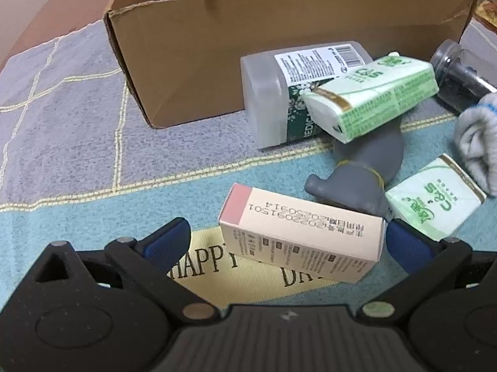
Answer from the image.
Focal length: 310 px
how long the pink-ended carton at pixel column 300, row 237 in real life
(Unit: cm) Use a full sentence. The overall length of the pink-ended carton at pixel column 300, row 237 works out to 7.7 centimeters.
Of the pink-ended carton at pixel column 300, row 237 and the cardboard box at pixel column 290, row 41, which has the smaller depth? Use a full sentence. In the depth comparison of the pink-ended carton at pixel column 300, row 237 and the cardboard box at pixel column 290, row 41, the closer one is the pink-ended carton.
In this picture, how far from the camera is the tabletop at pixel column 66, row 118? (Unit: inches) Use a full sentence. The tabletop at pixel column 66, row 118 appears at a camera distance of 9.2 inches.
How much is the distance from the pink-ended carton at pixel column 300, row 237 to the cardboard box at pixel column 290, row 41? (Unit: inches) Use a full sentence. Going straight from the pink-ended carton at pixel column 300, row 237 to the cardboard box at pixel column 290, row 41 covers 4.9 inches.
